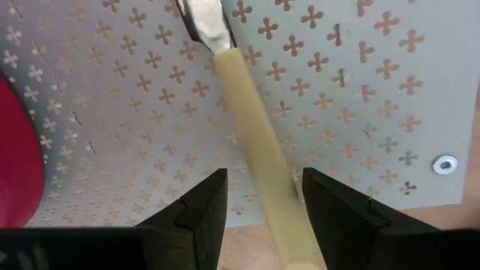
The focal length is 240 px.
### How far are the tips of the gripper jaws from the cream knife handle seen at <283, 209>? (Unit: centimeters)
1.7 cm.

